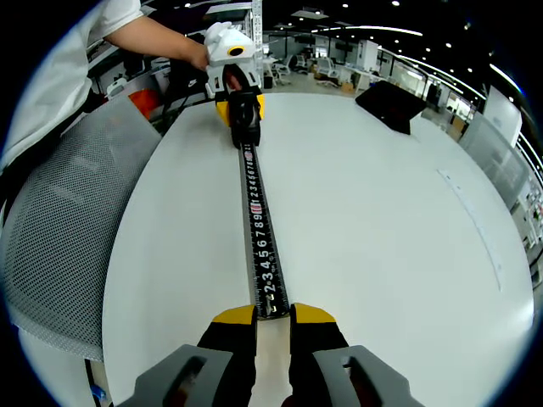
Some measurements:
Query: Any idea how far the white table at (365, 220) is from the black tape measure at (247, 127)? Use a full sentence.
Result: The estimated distance from the black tape measure at (247, 127) to the white table at (365, 220) is 20.6 cm.
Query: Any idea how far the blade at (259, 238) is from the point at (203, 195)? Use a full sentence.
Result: The estimated distance from the point at (203, 195) to the blade at (259, 238) is 9.3 cm.
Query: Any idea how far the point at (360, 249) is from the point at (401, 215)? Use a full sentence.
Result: The estimated distance from the point at (401, 215) to the point at (360, 249) is 8.5 cm.
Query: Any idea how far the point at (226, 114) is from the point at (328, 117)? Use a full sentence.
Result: The estimated distance from the point at (328, 117) to the point at (226, 114) is 21.9 cm.
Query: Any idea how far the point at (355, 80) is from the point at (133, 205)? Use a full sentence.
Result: The estimated distance from the point at (133, 205) to the point at (355, 80) is 471.7 cm.
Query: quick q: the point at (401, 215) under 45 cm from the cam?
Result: Yes.
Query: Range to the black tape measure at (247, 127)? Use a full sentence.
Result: The depth at the black tape measure at (247, 127) is 24.4 cm.
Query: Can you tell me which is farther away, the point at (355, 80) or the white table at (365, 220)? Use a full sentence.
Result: Out of the point at (355, 80) and the white table at (365, 220), the one further from the camera is the point at (355, 80).
